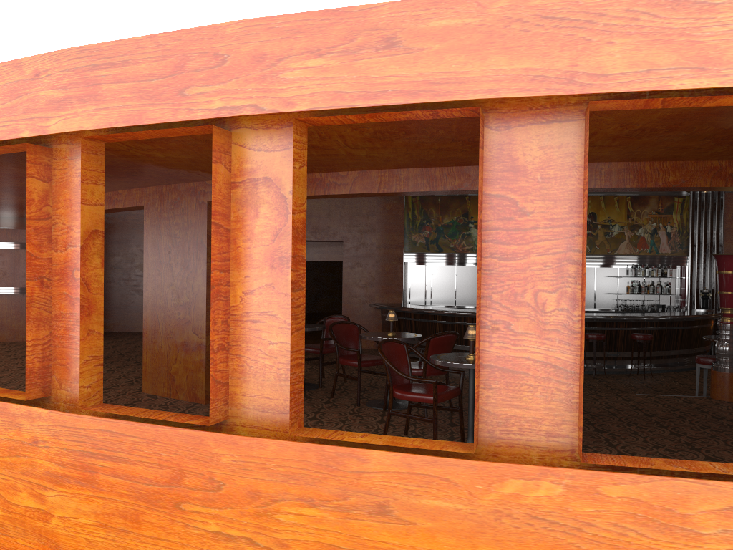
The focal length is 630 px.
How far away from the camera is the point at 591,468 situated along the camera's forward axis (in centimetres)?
268

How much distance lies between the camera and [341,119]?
9.40ft

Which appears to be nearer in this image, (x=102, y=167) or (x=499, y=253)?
(x=499, y=253)

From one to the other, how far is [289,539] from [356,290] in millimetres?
11759

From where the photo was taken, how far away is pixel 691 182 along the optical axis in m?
4.86

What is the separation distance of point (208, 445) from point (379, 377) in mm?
5308

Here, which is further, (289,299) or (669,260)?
(669,260)

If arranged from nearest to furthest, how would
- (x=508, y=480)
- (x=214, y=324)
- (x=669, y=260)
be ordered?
1. (x=508, y=480)
2. (x=214, y=324)
3. (x=669, y=260)

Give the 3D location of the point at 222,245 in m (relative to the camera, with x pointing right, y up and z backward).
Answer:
(-0.71, 0.19, -3.11)

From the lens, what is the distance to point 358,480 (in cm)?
274

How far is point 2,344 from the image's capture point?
11022 millimetres

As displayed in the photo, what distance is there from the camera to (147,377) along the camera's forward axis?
22.8 ft

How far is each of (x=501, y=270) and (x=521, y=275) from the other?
0.09m

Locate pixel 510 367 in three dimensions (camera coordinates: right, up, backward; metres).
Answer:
(0.63, -0.36, -2.76)

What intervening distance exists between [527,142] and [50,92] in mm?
2482

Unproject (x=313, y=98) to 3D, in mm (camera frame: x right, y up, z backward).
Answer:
(-233, 811, -2779)

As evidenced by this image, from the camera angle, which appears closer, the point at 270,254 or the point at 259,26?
the point at 259,26

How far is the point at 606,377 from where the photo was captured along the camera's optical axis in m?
10.9

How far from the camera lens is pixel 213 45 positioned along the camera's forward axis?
294 centimetres

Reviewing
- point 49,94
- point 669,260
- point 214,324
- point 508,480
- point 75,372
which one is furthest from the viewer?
point 669,260

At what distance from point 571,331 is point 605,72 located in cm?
104

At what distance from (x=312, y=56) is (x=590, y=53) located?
1.15 meters

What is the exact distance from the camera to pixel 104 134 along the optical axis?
129 inches
